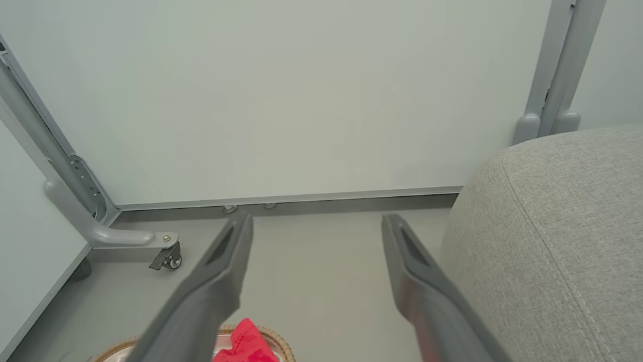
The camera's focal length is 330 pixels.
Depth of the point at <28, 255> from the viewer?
approx. 563 millimetres

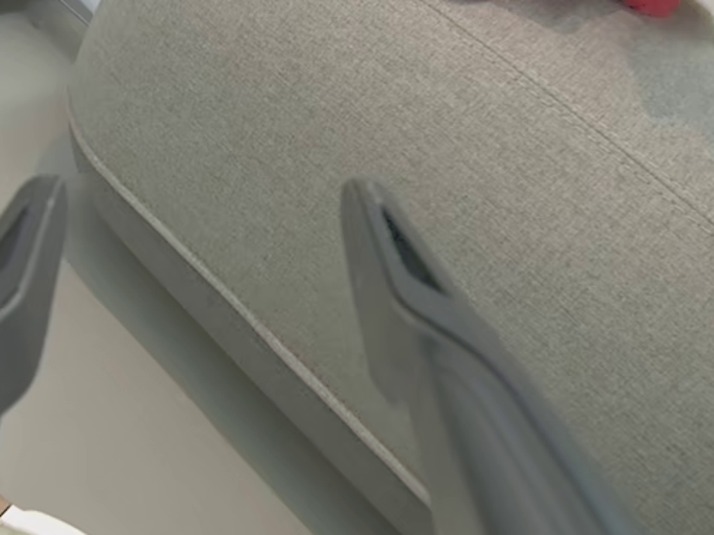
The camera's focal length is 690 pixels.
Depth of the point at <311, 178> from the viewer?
approx. 369 millimetres

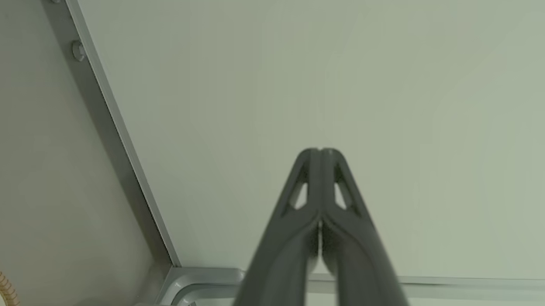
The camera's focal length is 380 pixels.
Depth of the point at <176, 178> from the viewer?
approx. 773 millimetres

